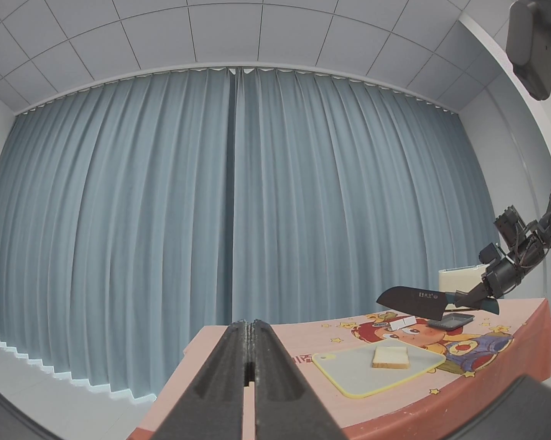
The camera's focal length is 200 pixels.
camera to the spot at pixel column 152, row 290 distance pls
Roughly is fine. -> The spot at pixel column 152, row 290 sits about 1.09 m away.
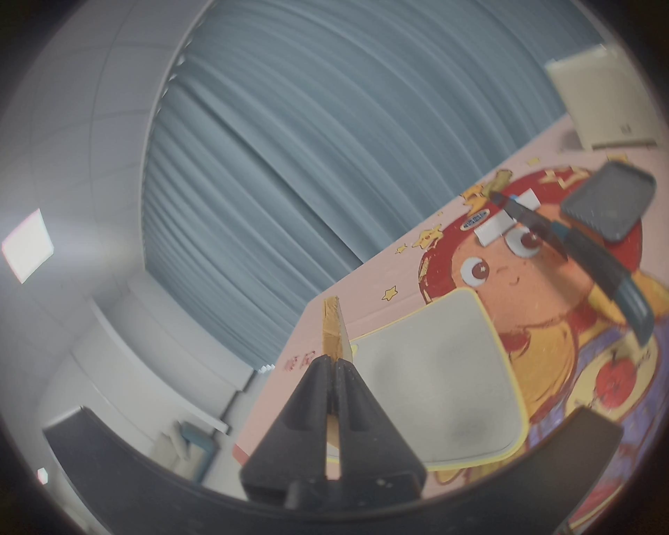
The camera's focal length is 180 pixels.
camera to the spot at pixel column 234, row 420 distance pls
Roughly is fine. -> The spot at pixel column 234, row 420 sits about 2.10 m away.
